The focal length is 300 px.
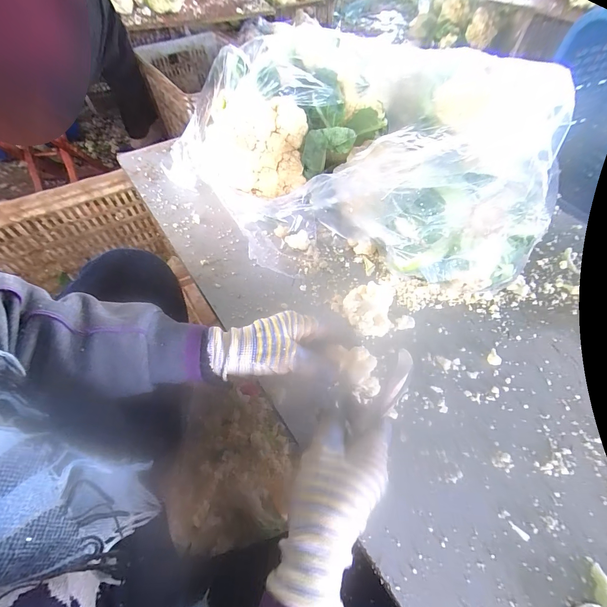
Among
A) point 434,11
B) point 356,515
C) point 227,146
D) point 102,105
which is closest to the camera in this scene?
point 356,515

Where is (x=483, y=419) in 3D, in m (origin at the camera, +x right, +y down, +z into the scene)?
(0.195, 0.125, 0.322)

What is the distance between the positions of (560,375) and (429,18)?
7.277 feet

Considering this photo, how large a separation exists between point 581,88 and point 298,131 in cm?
66.1

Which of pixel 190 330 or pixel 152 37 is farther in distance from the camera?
pixel 152 37

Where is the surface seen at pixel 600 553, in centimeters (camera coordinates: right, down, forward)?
(25.7, 21.7, 25.7)

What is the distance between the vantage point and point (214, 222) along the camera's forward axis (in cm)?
50.1

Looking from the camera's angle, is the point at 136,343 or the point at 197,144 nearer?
the point at 136,343

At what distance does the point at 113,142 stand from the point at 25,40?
0.364 metres

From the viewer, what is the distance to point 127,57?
3.285ft

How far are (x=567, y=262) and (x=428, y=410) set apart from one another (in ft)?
1.102

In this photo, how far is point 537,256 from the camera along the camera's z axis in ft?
1.481

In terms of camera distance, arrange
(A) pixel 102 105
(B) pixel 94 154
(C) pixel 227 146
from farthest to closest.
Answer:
(A) pixel 102 105
(B) pixel 94 154
(C) pixel 227 146

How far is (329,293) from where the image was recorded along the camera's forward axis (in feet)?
1.362

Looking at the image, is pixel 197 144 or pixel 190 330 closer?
pixel 190 330

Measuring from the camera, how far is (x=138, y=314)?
0.893ft

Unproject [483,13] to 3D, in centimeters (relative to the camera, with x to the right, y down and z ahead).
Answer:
(85.9, -138.4, 141.2)

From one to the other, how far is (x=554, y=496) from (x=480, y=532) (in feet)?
0.275

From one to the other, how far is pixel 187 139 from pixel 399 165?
1.222ft

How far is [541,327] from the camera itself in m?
0.386

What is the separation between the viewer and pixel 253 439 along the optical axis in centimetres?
54.5

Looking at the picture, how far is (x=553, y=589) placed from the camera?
24.4 centimetres

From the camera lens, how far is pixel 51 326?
9.63 inches
